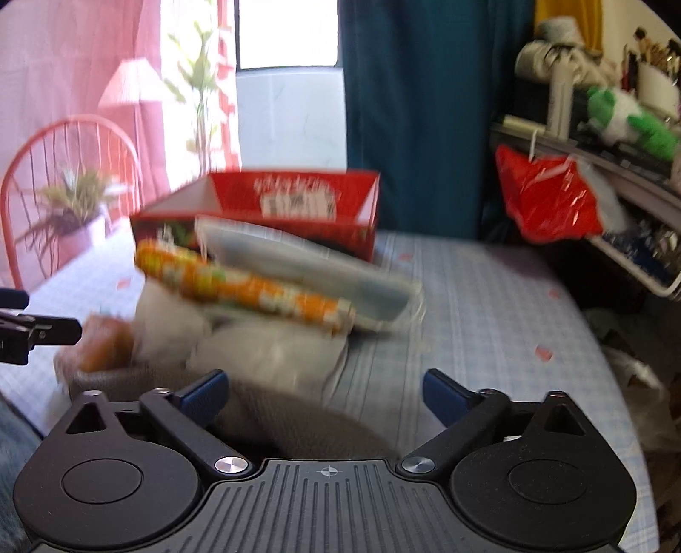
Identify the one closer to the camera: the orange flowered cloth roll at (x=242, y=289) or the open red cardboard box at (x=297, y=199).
orange flowered cloth roll
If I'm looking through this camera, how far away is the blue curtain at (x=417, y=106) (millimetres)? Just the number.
488
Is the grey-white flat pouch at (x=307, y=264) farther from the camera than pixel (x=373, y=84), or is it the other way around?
pixel (x=373, y=84)
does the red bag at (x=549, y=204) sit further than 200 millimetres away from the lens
Yep
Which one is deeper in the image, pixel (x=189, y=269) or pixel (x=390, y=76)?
pixel (x=390, y=76)
